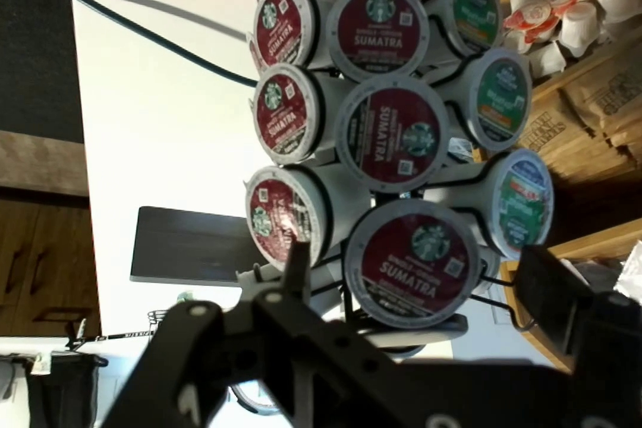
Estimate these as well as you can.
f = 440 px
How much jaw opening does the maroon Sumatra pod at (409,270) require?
1.9 in

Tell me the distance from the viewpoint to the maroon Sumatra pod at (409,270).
6.3 in

